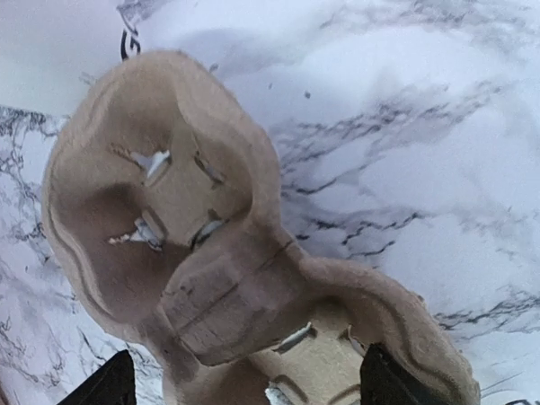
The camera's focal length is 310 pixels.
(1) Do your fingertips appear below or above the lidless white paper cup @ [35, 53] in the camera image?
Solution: below
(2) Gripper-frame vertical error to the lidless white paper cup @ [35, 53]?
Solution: up 10.5 cm
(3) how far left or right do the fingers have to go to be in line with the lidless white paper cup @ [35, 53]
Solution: left 9.0 cm
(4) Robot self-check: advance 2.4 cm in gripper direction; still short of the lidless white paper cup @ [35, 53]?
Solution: yes
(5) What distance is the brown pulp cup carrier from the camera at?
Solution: ~8.5 cm
